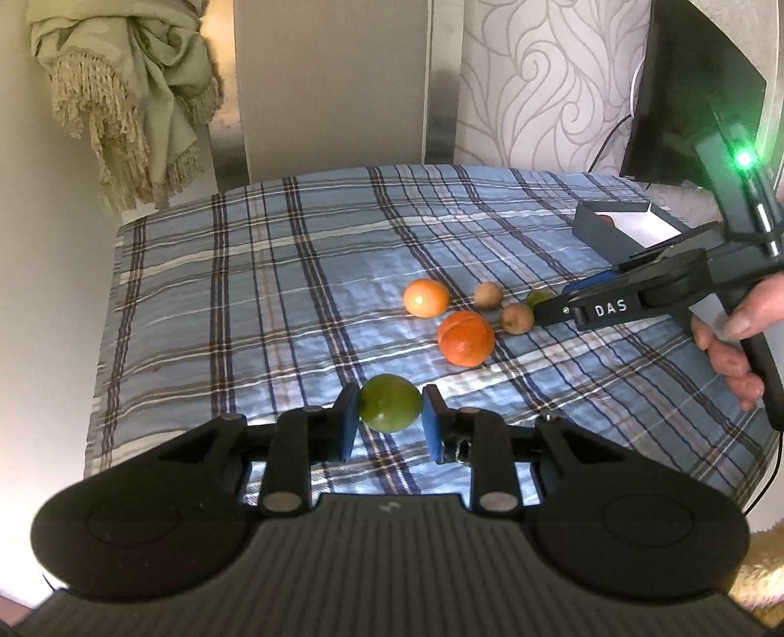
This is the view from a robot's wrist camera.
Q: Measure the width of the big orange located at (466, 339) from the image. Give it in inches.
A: 1.5in.
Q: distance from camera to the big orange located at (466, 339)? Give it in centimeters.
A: 23.4cm.
